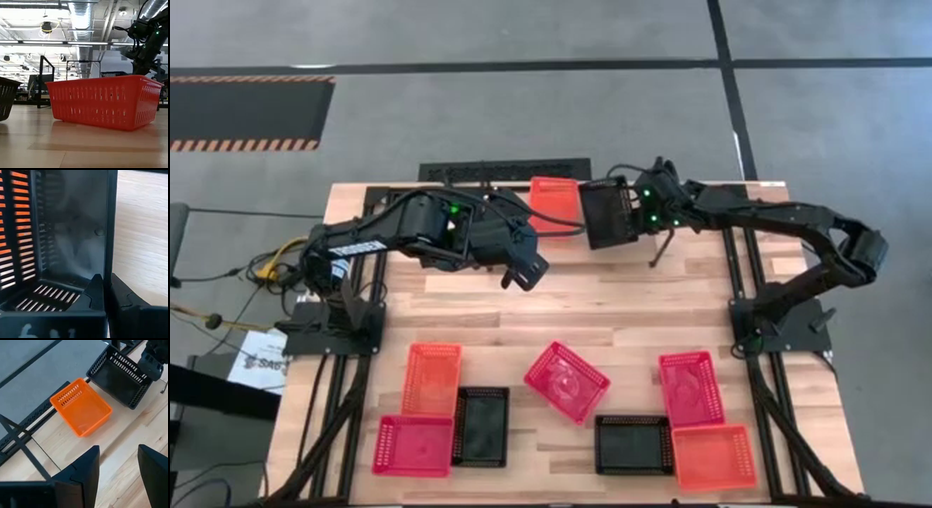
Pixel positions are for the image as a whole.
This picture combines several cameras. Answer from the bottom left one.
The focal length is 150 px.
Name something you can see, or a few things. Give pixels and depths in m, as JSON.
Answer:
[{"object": "orange basket", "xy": [81, 412], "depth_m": 0.485}]

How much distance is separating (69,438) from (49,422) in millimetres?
93

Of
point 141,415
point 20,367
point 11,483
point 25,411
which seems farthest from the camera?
point 20,367

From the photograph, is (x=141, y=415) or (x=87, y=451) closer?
(x=87, y=451)

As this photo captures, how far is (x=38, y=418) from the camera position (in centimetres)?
53.4

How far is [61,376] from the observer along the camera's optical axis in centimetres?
170.3

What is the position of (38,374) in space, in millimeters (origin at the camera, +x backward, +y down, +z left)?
(-1800, -564, 513)

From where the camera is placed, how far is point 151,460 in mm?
76

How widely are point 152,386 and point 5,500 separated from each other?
539 mm

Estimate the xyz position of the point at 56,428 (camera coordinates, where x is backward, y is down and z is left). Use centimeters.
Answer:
(-48.5, 1.5, 8.4)

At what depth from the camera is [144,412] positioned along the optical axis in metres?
0.469

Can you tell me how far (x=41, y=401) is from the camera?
64.39 inches

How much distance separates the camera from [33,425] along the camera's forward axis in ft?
1.718

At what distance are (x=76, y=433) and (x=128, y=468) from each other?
17.9 cm

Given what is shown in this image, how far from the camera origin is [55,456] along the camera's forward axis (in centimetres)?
45.7

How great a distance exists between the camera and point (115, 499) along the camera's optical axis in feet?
1.302

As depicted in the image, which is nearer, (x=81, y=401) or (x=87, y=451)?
(x=87, y=451)

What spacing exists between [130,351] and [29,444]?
1.651ft
